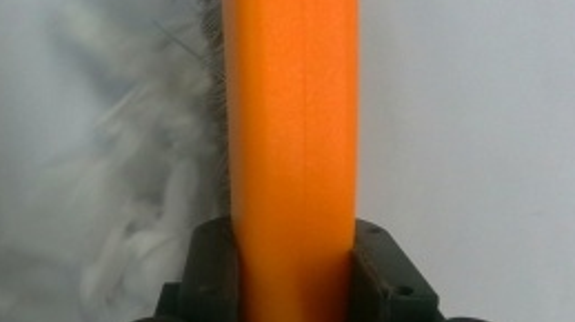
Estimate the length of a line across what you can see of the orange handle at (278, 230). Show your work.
Physical size ≈ 2.1 cm
Edges: (237, 231), (352, 229)
Size in pixels = √((352 − 237)² + (231 − 229)²) = 115 px
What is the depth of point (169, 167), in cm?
15.3
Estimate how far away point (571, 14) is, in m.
0.196
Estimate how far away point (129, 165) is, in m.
0.150
